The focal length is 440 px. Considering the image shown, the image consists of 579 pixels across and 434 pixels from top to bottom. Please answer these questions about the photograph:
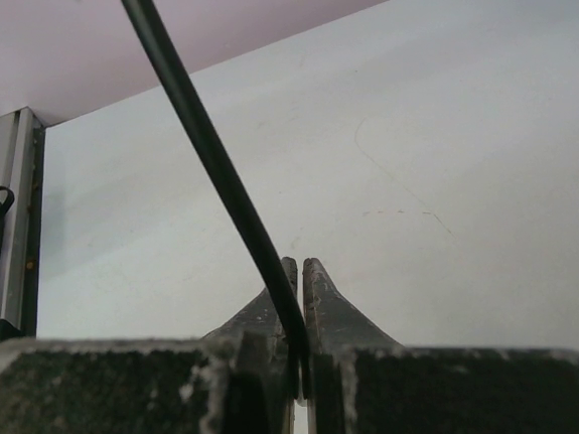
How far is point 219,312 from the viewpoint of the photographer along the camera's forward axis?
30.9 cm

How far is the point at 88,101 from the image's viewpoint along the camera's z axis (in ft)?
2.047

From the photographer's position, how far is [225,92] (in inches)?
20.38

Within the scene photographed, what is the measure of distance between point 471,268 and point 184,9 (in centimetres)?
51.2

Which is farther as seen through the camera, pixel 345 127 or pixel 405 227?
pixel 345 127

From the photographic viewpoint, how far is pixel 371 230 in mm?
330

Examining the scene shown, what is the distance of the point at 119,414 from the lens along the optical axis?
32 mm

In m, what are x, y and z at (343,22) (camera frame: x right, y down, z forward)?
(0.074, -0.264, 0.586)

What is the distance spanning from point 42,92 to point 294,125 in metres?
0.381

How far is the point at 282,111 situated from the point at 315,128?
0.174 feet

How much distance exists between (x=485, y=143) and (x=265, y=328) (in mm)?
345

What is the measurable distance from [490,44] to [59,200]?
0.489 meters

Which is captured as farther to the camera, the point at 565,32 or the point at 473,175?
the point at 565,32

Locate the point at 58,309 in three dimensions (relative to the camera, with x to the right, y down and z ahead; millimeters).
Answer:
(-180, 73, 342)

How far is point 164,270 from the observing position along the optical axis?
346 millimetres

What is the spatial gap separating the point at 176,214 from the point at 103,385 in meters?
0.366

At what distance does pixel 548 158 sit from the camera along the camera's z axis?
34.3 centimetres

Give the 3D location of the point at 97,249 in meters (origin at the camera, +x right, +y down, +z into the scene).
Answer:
(-0.167, 0.028, 0.380)

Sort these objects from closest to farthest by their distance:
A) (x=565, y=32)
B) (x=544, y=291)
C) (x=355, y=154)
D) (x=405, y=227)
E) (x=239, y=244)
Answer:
(x=544, y=291) → (x=405, y=227) → (x=239, y=244) → (x=355, y=154) → (x=565, y=32)

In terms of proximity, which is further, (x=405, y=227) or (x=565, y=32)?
(x=565, y=32)

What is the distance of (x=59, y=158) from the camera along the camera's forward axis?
494 millimetres

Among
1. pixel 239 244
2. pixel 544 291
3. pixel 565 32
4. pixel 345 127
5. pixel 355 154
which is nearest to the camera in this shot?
pixel 544 291

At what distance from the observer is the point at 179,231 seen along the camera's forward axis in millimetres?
374
